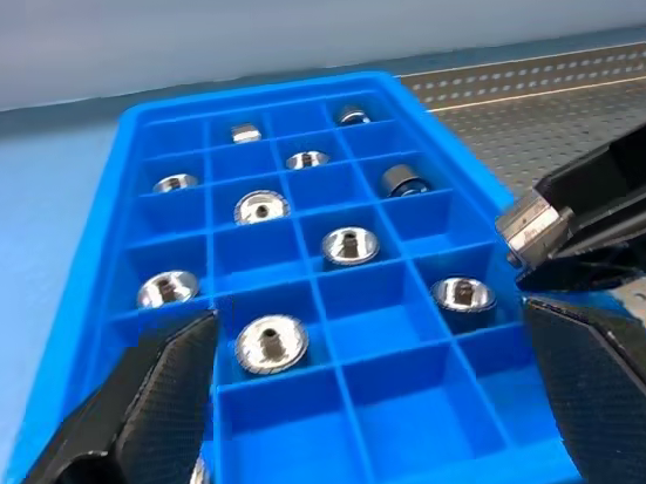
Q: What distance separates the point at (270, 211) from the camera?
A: 29.0 cm
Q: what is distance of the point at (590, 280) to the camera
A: 14.0 cm
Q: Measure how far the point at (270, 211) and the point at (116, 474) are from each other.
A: 23.5 cm
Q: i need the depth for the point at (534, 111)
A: 47.3 cm
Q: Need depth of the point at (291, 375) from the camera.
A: 19.1 cm
